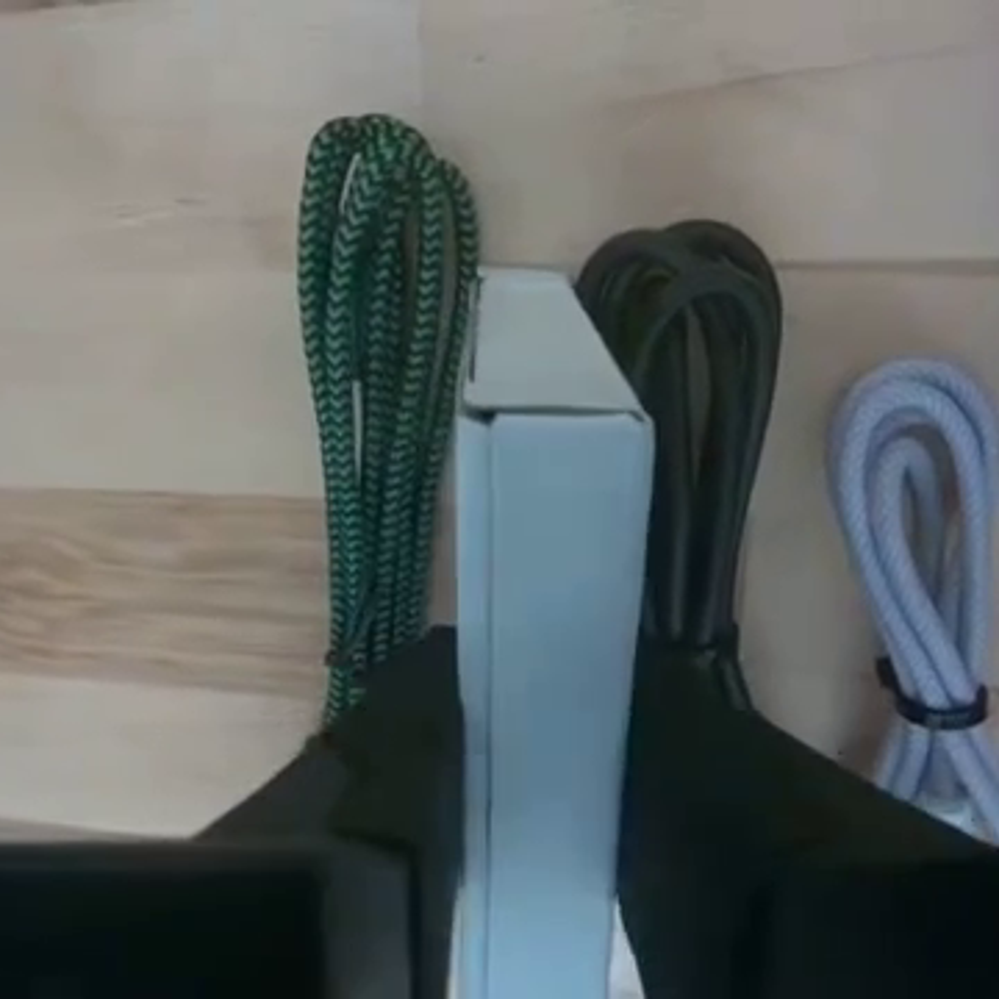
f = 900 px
Judging by the wrist camera, the tool tip reaches alignment with the slim white cardboard box located at (545, 570) by moving up.
The range from the camera to the slim white cardboard box located at (545, 570) is 72 millimetres.
